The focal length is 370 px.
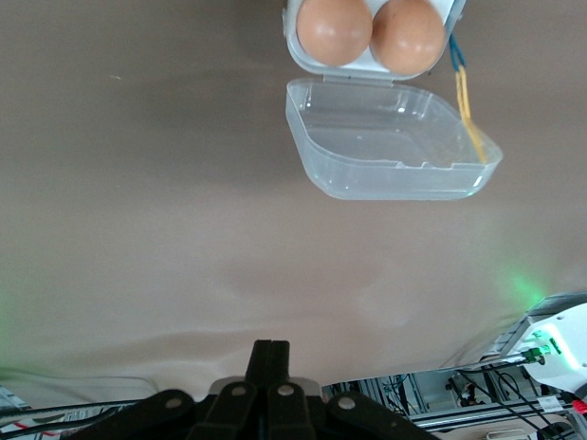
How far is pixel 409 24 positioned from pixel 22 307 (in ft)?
1.519

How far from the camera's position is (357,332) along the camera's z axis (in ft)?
1.883

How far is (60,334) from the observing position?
0.449 metres

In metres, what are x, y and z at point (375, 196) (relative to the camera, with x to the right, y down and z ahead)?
(0.039, -0.011, 0.177)

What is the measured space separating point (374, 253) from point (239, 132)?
22.6cm

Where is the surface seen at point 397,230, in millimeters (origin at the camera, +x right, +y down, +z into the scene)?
(116, 12, 409)

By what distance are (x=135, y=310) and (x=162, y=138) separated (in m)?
0.247

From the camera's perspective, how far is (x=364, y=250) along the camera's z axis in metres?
0.427

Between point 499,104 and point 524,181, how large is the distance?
11.6 cm

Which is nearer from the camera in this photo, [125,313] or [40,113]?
[40,113]

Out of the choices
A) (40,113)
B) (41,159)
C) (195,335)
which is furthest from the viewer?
(195,335)

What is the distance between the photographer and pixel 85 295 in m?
0.405

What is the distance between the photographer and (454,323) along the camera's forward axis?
60.9cm

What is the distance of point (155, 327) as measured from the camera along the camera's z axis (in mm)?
474

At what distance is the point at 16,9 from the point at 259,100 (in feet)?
0.496

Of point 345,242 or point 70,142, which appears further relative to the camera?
point 345,242

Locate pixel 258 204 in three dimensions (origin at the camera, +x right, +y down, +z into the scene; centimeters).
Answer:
(-3.3, -1.5, 34.8)

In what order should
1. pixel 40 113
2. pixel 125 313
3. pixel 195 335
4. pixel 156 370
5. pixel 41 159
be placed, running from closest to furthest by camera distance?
pixel 40 113
pixel 41 159
pixel 125 313
pixel 195 335
pixel 156 370

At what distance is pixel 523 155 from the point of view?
0.356 metres

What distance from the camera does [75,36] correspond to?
0.226 m

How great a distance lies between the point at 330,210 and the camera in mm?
370

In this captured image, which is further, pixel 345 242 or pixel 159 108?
pixel 345 242

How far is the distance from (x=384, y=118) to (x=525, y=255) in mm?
368
